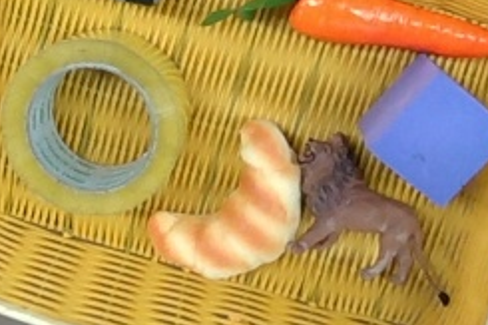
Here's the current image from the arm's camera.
(1) Of the left or right border of the picture, which does the tape sit away from?
a) right b) left
Solution: a
(2) If the robot kept only the right half of the image, would the tape still be visible?
a) yes b) no
Solution: b
